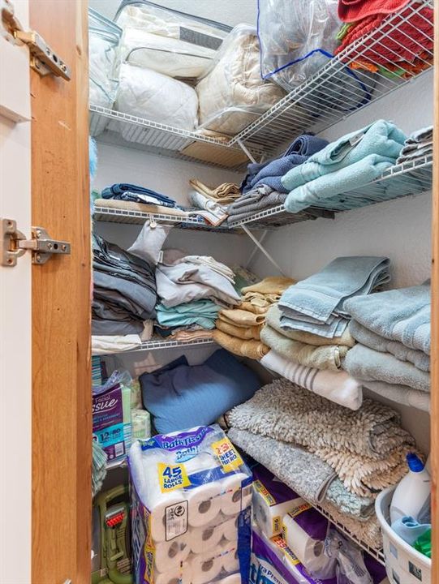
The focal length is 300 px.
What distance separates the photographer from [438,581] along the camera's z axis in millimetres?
450

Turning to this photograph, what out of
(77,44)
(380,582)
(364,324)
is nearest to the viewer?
(77,44)

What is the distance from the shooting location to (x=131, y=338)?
3.82ft

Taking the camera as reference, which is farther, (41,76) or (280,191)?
(280,191)

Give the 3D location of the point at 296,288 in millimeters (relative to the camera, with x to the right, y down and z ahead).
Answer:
(240, -11, 950)

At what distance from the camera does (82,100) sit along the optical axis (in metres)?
0.61

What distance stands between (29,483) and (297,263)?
47.7 inches

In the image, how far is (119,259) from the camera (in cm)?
122

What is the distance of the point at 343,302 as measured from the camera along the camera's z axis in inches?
33.3

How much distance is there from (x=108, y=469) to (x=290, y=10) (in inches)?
64.4

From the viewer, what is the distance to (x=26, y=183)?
0.49 meters

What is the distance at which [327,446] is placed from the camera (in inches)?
35.6

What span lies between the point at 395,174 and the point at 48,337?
835 mm

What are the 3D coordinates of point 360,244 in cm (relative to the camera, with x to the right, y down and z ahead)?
(51, -17, 111)

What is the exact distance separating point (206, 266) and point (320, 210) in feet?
1.66

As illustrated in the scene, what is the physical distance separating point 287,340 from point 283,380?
1.32 ft

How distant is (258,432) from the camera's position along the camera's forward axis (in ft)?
3.69

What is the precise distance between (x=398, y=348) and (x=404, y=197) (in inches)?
20.9

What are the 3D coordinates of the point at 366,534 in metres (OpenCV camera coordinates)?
(0.38, 0.62, 0.78)

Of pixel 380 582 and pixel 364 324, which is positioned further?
pixel 380 582

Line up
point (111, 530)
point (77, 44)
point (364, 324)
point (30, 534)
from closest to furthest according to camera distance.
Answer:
point (30, 534)
point (77, 44)
point (364, 324)
point (111, 530)

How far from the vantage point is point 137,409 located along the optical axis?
4.26 feet

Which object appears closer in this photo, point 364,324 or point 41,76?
point 41,76
